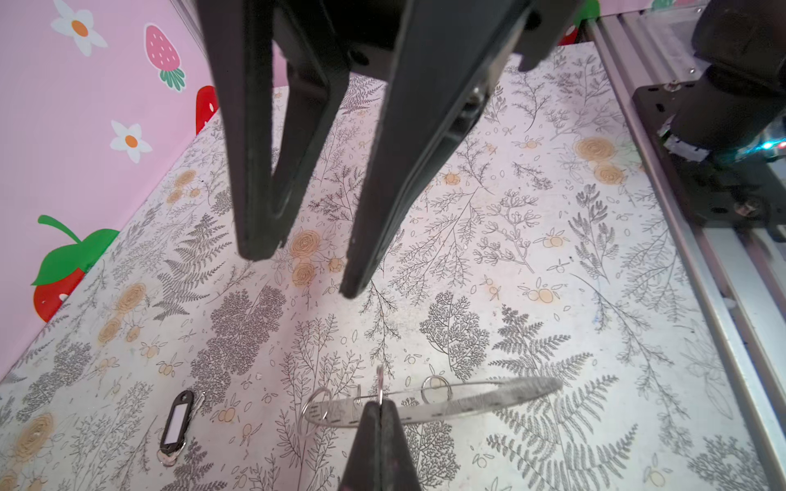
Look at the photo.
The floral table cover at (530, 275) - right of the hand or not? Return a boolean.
true

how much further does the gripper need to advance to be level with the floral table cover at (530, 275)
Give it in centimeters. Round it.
16cm

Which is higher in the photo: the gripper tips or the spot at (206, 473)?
the gripper tips

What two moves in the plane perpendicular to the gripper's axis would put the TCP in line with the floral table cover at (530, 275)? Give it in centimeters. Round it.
14cm to the right, then 4cm down

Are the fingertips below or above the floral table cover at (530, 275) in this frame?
below

